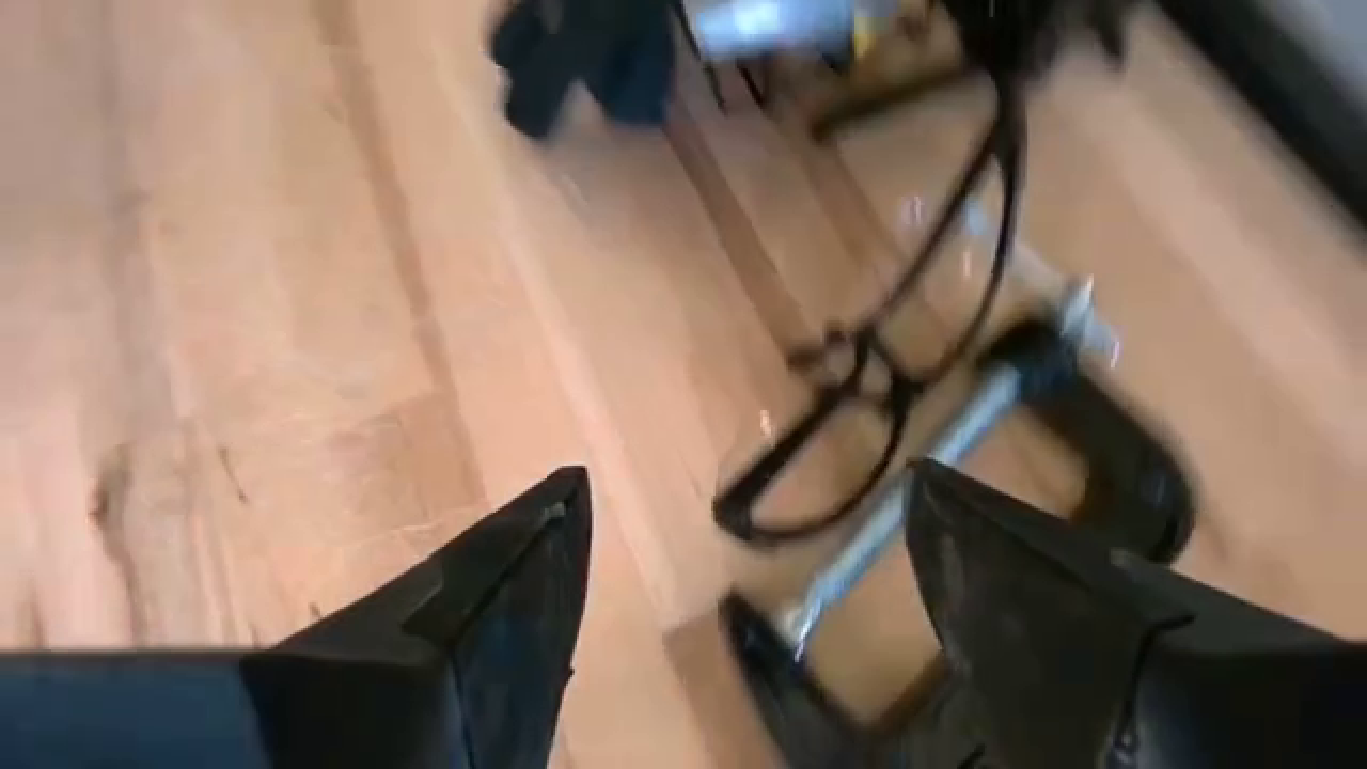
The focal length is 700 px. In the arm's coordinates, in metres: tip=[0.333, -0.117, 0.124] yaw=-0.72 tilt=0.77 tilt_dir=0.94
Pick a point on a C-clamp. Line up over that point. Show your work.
C-clamp: at (1122, 466)
Spot straight below the gripper: (749, 591)
Gap right in the picture ~ 0.113 m
Gap up in the picture ~ 0.033 m
Picture right, in the arm's axes = (cos(yaw), sin(yaw)) = (cos(-0.72), sin(-0.72)) = (0.752, -0.659)
Picture up, in the arm's axes = (-sin(yaw), cos(yaw)) = (0.659, 0.752)
Move = gap right * picture right + gap up * picture up = 0.113 * (0.752, -0.659) + 0.033 * (0.659, 0.752) = (0.107, -0.050) m
Goal = tip + move = (0.333, -0.117) + (0.107, -0.050) = (0.440, -0.167) m
Distance to move = sqrt(0.107**2 + (-0.050)**2) = 0.118 m
Already lined up (within 0.02 m)? 0.118 >= 0.02, so no
